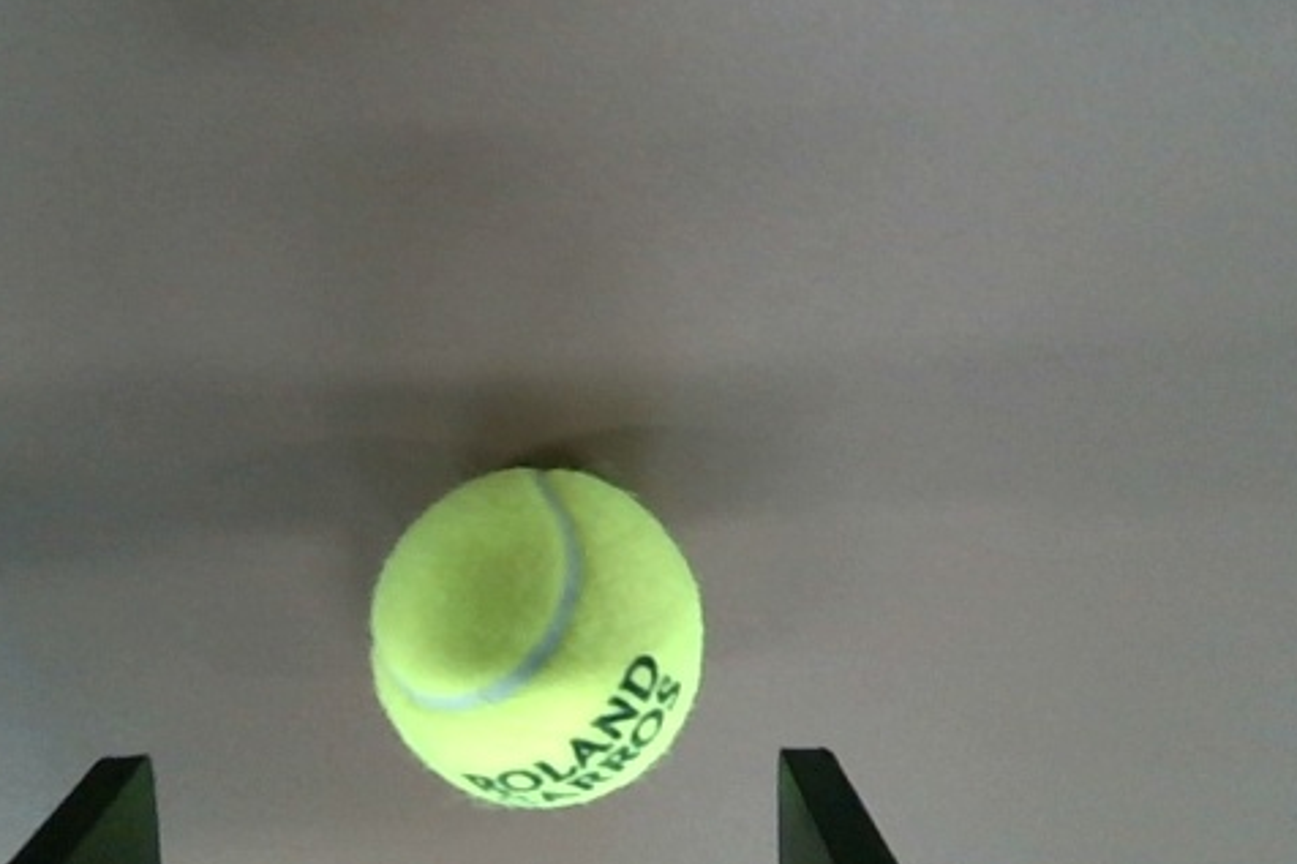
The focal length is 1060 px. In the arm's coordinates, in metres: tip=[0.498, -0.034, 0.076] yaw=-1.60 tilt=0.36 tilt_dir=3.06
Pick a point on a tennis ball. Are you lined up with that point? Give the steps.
Tennis ball: at (535, 600)
Spot straight below the gripper: (477, 657)
Error right in the image ≈ 0.011 m
Error up in the image ≈ 0.007 m
Image right, in the arm's axes = (cos(yaw), sin(yaw)) = (cos(-1.60), sin(-1.60)) = (-0.029, -1.000)
Image up, in the arm's axes = (-sin(yaw), cos(yaw)) = (1.000, -0.029)
Move = error right × image right + error up × image up = 0.011 × (-0.029, -1.000) + 0.007 × (1.000, -0.029) = (0.007, -0.011) m
New position = tip + move = (0.498, -0.034) + (0.007, -0.011) = (0.505, -0.045) m
Length of the move = √(0.007² + (-0.011)²) = 0.013 m
Lined up (within 0.02 m)? 0.013 < 0.02, so yes
